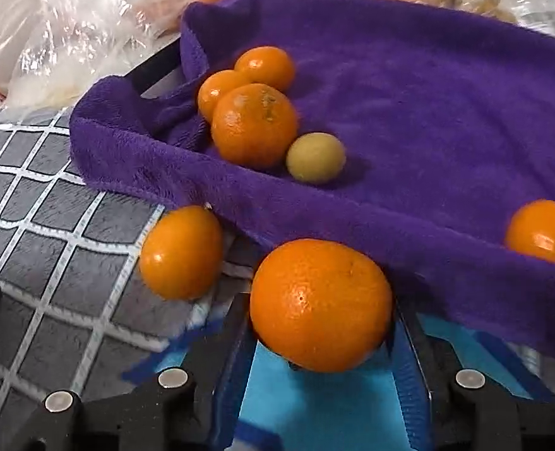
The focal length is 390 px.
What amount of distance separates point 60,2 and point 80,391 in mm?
346

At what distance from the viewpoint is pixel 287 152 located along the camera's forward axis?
0.558 ft

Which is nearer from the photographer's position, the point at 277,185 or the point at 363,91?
the point at 277,185

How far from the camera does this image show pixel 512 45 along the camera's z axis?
0.210m

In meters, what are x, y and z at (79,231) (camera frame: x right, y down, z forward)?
(-0.103, 0.004, 0.183)

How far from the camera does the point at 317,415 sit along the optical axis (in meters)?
0.117

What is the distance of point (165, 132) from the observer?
0.212 metres

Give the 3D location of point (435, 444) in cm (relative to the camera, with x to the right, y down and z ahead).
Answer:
(2.9, 4.3, 6.2)

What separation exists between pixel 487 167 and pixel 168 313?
0.158 m

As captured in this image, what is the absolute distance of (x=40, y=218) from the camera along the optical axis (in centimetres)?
19.1

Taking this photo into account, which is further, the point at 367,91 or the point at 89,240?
the point at 367,91

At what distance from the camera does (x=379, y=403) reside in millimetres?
117

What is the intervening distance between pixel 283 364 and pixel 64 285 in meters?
0.110

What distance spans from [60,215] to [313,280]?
0.523 ft

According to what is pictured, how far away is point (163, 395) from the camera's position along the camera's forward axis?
0.244ft

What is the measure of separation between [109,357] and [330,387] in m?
0.085

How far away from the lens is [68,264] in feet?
0.560

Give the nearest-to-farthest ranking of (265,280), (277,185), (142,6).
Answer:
(265,280) < (277,185) < (142,6)

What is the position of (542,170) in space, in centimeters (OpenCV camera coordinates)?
(12.8, -2.6, 15.7)

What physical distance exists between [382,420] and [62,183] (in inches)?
8.12

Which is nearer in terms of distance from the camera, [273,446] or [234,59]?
[273,446]

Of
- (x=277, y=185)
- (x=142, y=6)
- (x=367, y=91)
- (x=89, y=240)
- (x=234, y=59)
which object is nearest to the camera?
(x=277, y=185)

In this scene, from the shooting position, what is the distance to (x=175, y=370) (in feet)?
0.270
